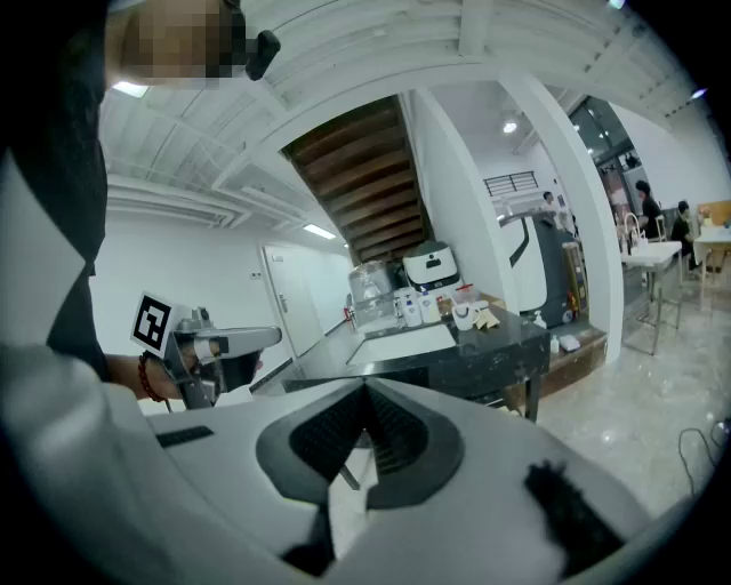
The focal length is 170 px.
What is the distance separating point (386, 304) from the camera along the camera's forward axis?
6.589 feet

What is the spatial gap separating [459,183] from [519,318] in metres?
1.131

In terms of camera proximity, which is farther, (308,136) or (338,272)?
(338,272)

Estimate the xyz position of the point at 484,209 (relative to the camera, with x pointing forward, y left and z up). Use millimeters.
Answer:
(963, -786, 553)

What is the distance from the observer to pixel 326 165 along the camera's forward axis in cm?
164.8

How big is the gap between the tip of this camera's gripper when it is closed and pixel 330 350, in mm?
878

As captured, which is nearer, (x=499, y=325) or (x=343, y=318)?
(x=499, y=325)

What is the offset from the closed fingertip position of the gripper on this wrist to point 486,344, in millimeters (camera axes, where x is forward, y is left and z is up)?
(358, -376, -112)

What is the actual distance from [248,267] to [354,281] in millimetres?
1629

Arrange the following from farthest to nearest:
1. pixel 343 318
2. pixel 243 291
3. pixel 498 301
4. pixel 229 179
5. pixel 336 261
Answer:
pixel 336 261 → pixel 343 318 → pixel 243 291 → pixel 229 179 → pixel 498 301

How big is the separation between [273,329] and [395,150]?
7.502 ft

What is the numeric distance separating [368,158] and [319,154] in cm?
56.3

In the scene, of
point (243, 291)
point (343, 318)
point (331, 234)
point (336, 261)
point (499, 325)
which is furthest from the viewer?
point (336, 261)

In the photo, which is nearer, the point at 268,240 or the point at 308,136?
the point at 308,136

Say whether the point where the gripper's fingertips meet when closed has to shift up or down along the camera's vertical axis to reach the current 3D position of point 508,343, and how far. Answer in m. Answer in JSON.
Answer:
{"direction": "down", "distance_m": 0.099}

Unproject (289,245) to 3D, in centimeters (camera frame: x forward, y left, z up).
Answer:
(328.1, 159.9, 95.7)

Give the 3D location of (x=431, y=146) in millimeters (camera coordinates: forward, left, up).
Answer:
(1337, -621, 1422)

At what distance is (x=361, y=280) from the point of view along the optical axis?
203.2 cm

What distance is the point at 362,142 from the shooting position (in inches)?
60.02

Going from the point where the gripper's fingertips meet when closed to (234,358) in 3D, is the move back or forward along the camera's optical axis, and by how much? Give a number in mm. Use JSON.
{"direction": "forward", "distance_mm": 81}

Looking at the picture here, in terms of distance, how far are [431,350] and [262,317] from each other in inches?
96.07

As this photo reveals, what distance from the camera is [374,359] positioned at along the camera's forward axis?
2.191 feet

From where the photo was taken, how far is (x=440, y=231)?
2277 millimetres

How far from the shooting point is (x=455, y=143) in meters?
0.947

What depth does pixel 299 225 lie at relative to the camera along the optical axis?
302.9 cm

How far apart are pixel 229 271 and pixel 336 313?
2.795 m

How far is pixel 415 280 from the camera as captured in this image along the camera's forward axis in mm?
1829
